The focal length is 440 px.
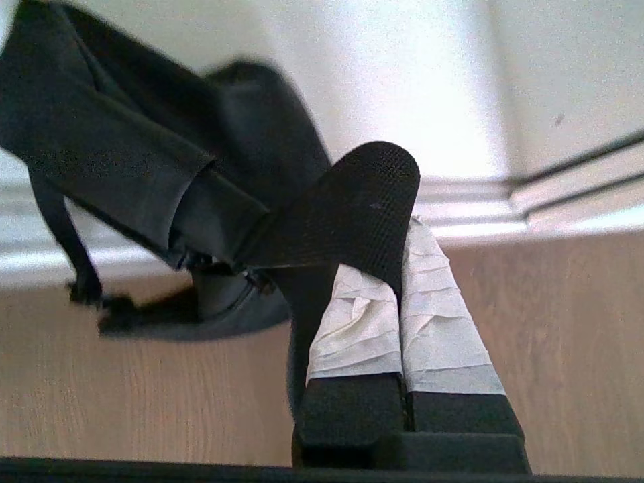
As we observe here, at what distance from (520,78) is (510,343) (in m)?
0.479

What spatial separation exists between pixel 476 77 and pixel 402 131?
22.9 cm

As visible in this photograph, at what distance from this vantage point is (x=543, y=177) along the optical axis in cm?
71.7

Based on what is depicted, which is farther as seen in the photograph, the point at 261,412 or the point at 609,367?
the point at 609,367

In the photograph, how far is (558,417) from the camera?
78.8 centimetres

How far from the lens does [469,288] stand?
0.780 meters

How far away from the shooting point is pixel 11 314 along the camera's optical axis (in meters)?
0.486

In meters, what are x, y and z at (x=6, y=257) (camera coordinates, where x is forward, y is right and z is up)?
(0.421, -0.294, -0.015)

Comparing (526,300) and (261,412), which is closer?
(261,412)

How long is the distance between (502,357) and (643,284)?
1.641 ft

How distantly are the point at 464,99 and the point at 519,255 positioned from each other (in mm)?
328

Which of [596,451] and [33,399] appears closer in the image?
[33,399]

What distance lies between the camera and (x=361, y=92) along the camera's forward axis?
2.231 ft

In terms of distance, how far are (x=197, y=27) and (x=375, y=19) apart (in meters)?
0.301

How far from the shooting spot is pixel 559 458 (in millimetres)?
764

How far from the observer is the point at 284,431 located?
0.575 metres

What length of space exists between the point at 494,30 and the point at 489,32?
0.039 ft

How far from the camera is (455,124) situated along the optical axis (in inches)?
29.61

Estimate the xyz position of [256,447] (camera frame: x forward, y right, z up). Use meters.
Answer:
(0.555, -0.083, -0.263)

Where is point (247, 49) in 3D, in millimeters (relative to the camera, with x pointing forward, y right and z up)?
(607, -101, 263)

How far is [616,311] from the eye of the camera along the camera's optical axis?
0.932 metres
